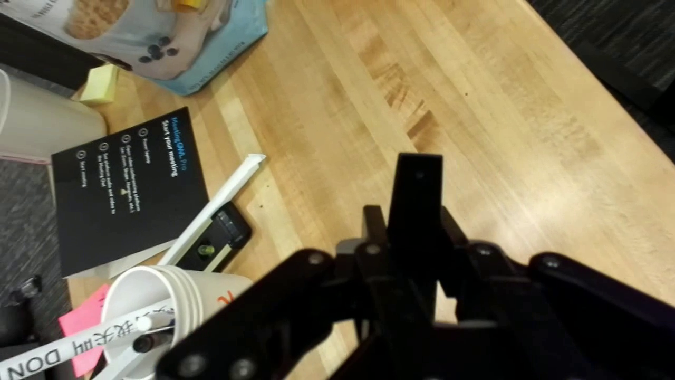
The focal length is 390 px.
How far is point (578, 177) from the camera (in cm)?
26.9
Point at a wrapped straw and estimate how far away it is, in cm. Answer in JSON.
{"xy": [216, 203], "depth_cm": 39.1}
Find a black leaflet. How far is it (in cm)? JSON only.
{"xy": [132, 195], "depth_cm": 43.3}
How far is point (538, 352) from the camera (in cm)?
7.4
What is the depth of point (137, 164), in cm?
44.6
